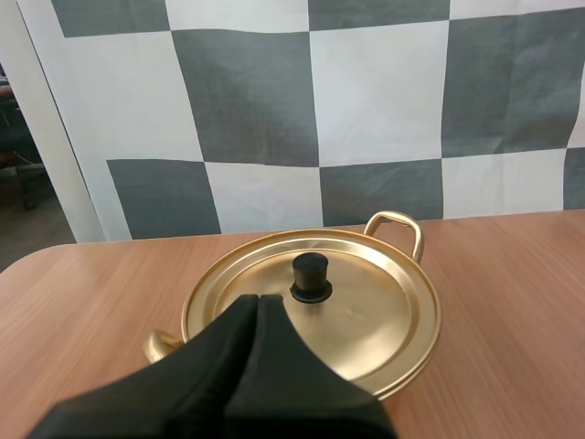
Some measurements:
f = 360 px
Query: Which sits in front relative to the camera, the black knob located at <311, 277> or the spot at pixel <164, 285>?
Result: the black knob located at <311, 277>
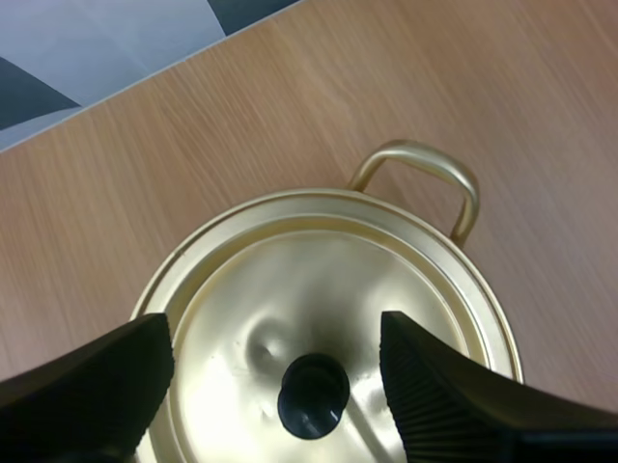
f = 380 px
Query: Which sits in front relative to the camera, the black round knob located at <314, 395> or the spot at pixel <540, 281>?
Result: the black round knob located at <314, 395>
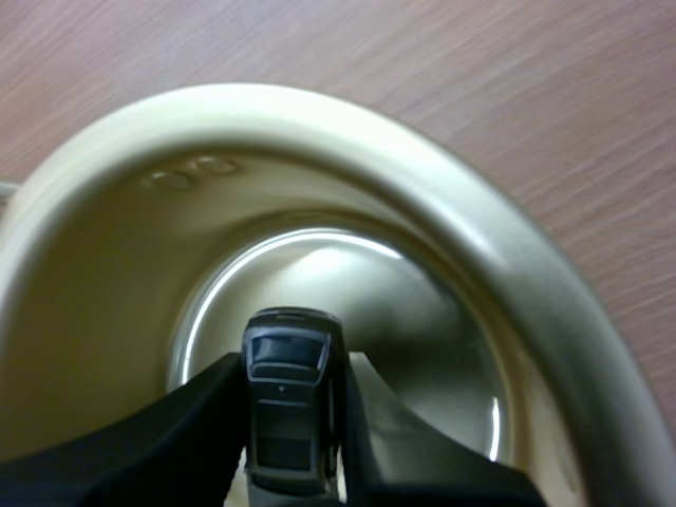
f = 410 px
Query: Which sits in front relative to the camera, the small dark toy car located at <290, 406> or the spot at pixel <293, 220>?
Result: the small dark toy car located at <290, 406>
